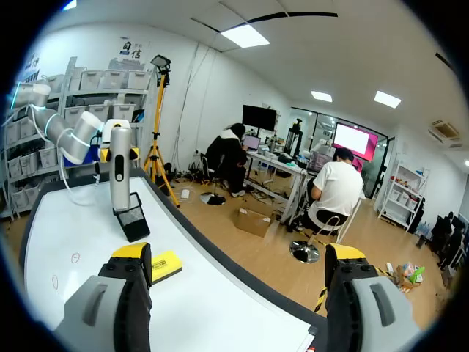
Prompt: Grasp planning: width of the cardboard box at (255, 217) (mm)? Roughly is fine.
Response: 357 millimeters.

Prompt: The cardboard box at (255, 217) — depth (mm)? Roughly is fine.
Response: 1549 millimeters.

